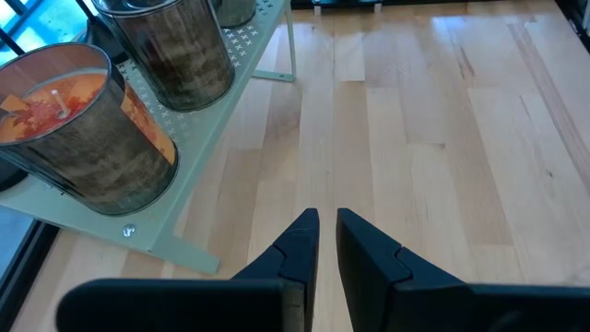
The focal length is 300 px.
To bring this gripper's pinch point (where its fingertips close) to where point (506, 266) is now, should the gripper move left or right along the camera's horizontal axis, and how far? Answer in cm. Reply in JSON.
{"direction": "right", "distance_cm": 20.1}

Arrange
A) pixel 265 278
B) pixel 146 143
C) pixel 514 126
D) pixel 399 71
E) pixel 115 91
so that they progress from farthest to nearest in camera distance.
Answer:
pixel 399 71 → pixel 514 126 → pixel 146 143 → pixel 115 91 → pixel 265 278

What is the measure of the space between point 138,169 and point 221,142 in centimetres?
22.4

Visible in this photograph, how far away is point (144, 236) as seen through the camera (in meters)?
0.204

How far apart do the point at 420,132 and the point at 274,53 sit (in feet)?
0.881

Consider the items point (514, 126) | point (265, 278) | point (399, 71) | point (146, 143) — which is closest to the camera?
point (265, 278)

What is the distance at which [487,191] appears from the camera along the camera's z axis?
34.2 cm

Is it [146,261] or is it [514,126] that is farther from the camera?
[514,126]

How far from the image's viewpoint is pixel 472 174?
35.4 centimetres

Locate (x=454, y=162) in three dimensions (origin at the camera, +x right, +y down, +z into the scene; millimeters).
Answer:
(193, -8, 364)

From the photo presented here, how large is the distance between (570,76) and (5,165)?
65.6cm

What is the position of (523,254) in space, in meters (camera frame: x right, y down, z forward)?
(0.231, 0.088, 0.303)

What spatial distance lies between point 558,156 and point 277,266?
0.434 m

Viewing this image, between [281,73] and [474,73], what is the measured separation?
0.288 m

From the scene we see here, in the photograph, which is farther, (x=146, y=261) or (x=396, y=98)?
(x=396, y=98)

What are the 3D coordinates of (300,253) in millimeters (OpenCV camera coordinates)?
(1, 20, 70)

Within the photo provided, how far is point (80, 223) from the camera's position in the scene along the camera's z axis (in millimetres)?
213

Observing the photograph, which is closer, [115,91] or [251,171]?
[115,91]

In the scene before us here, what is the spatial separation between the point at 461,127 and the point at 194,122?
0.332 m

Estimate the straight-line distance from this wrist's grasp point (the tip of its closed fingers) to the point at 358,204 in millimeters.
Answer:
247

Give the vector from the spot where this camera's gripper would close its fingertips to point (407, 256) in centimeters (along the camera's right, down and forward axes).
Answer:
(1.5, 0.1, -4.1)

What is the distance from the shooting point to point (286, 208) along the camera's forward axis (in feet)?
1.158

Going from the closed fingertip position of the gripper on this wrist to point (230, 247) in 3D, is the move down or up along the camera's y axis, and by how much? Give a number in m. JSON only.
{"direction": "down", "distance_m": 0.069}

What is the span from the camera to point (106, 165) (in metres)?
0.171

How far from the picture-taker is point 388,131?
0.397 meters

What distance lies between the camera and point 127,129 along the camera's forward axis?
0.173 meters

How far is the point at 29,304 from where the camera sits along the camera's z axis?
1.047 feet
